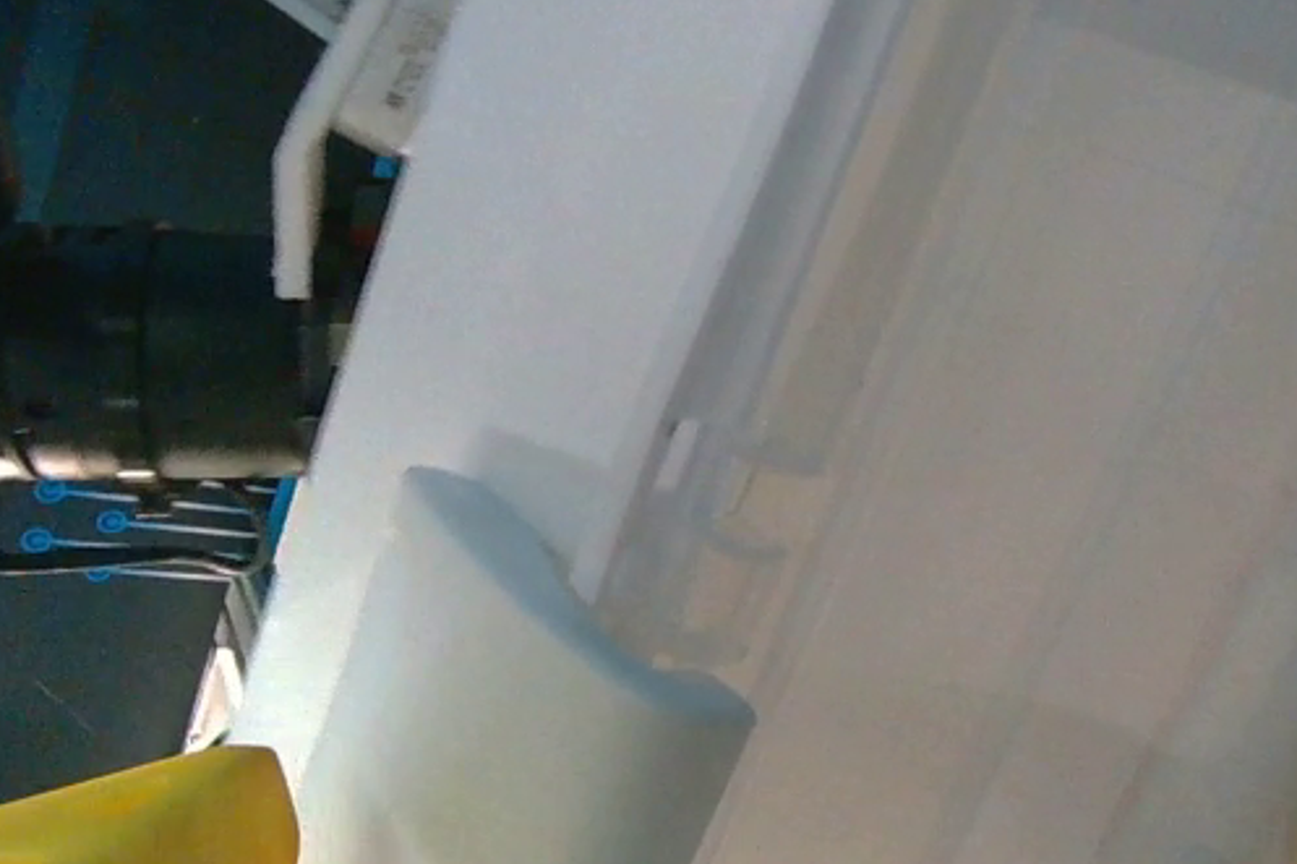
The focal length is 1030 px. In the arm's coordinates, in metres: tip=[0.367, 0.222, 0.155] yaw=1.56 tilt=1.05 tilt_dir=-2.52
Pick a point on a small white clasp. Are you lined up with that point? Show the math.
Small white clasp: pixel (364, 43)
Going straight down, the gripper lands at: (796, 797)
Error right in the image: about -0.105 m
Error up in the image: about 0.137 m
Image right, in the arm's axes = (cos(yaw), sin(yaw)) = (cos(1.56), sin(1.56)) = (0.011, 1.000)
Image up, in the arm's axes = (-sin(yaw), cos(yaw)) = (-1.000, 0.011)
Move = error right * image right + error up * image up = -0.105 * (0.011, 1.000) + 0.137 * (-1.000, 0.011) = (-0.138, -0.103) m
Goal = tip + move = (0.367, 0.222) + (-0.138, -0.103) = (0.229, 0.119) m
Distance to move = sqrt((-0.138)^2 + (-0.103)^2) = 0.172 m
Lined up (within 0.02 m)? 0.172 >= 0.02, so no
